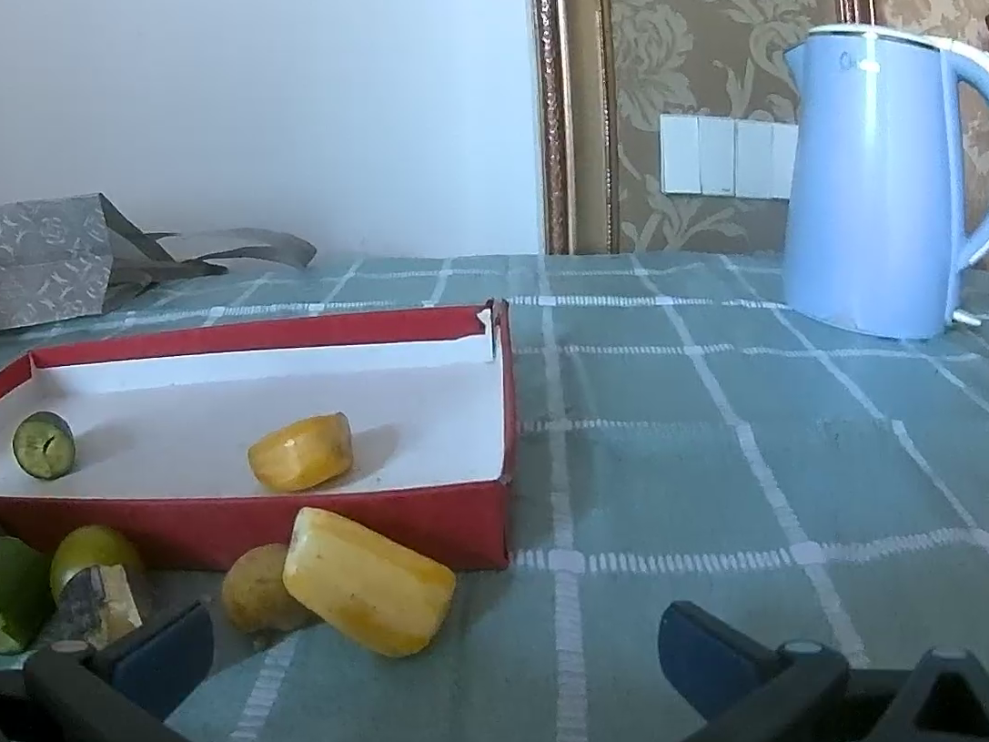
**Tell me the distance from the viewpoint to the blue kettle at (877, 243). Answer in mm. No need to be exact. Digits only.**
401

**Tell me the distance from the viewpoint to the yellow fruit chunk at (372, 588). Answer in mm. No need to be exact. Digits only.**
185

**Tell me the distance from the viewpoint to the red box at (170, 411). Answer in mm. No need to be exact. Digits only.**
367

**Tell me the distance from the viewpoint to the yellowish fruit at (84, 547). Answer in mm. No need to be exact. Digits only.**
205

